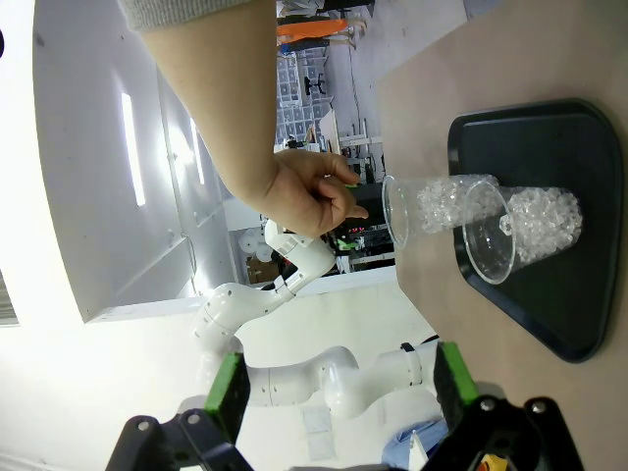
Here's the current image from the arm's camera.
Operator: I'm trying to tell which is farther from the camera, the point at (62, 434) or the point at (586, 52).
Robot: point at (62, 434)
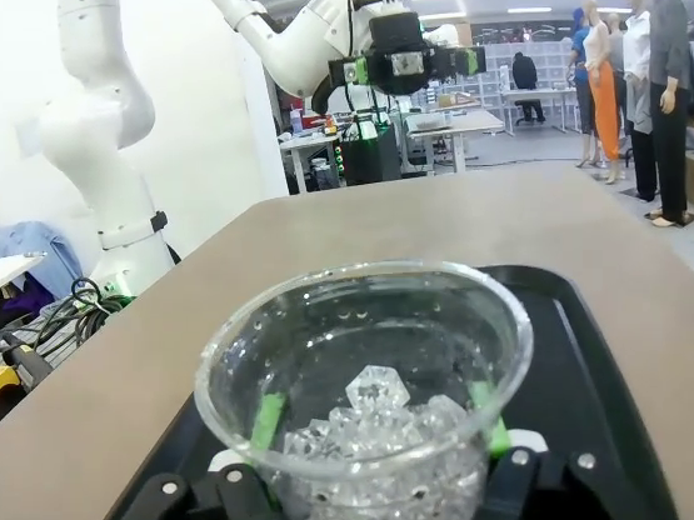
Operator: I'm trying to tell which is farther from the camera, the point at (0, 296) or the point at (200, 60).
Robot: point at (0, 296)
